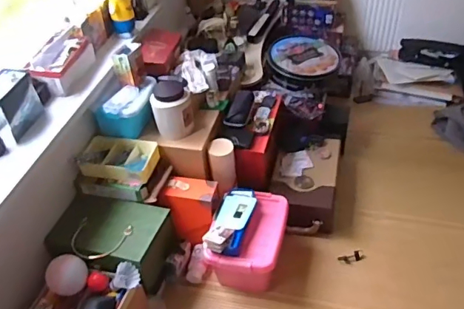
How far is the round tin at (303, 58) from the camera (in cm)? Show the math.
Opposite edges: (266, 61), (340, 61)
Physical size ~ 26.4 cm
Apparent size = 340 - 266 = 74 px
Focal length ~ 470 px
Depth = focal length * physical size / apparent size = 470 * 26.4 / 74 = 167.7 cm
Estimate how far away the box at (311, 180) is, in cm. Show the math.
Opposite edges: (327, 138), (326, 233)
Physical size ~ 29.9 cm
Apparent size = sqrt((327 - 326)**2 + (233 - 138)**2) = 95 px
Depth = focal length * physical size / apparent size = 470 * 29.9 / 95 = 147.9 cm
